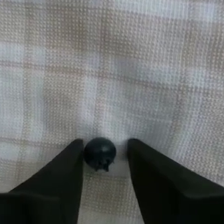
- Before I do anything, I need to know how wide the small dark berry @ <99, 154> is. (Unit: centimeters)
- roughly 1.5 cm
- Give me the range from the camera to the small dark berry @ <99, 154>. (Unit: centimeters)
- roughly 9.9 cm
